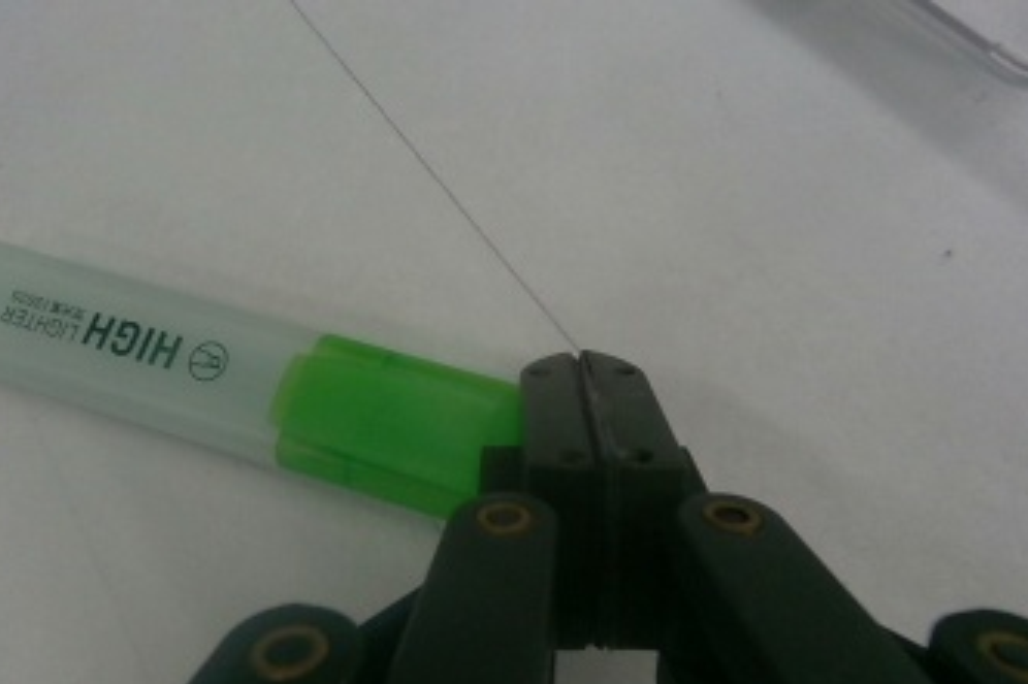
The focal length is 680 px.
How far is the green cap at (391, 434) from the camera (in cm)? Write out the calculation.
True size ≈ 2.2 cm
Edges: (373, 492), (415, 359)
Apparent size = √((415 - 373)² + (492 - 359)²) = 139 px
Depth = focal length · true size / apparent size = 680 · 2.2 / 139 = 10.8 cm
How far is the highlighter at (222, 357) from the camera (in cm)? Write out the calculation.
True size ≈ 2.3 cm
Edges: (198, 441), (236, 310)
Apparent size = √((236 - 198)² + (441 - 310)²) = 136 px
Depth = focal length · true size / apparent size = 680 · 2.3 / 136 = 11.5 cm
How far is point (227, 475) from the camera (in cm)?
12.1
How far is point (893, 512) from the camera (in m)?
0.105
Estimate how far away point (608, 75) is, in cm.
13.6
